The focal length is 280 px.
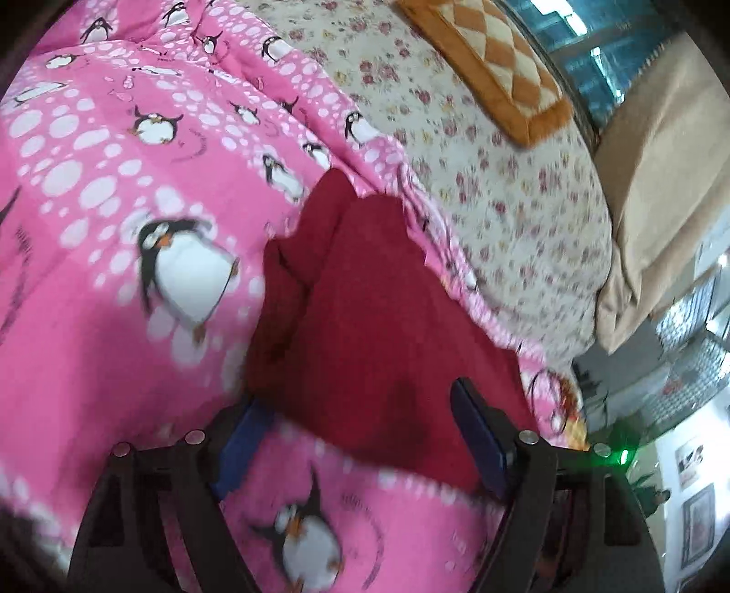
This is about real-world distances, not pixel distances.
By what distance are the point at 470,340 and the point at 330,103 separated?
360 millimetres

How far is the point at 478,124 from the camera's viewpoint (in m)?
0.408

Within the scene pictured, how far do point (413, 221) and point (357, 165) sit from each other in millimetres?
120

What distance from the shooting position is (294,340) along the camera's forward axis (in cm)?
12.1

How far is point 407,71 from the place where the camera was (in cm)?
34.7

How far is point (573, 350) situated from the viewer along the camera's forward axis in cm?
72.8

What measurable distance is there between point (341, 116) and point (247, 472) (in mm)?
397

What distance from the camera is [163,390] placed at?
0.236ft

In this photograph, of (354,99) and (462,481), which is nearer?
(462,481)

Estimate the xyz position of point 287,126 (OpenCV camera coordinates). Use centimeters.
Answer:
(-9.9, -22.7, 29.2)

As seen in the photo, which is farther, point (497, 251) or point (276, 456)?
point (497, 251)

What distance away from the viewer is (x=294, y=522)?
8.5 cm

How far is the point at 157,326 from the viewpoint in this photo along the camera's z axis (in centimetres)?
7.9

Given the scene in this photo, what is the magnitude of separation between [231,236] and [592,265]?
82.3cm

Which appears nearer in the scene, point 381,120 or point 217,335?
point 217,335

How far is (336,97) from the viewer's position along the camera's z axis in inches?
12.11

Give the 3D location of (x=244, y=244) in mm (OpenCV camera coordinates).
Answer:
(-62, -31, 131)
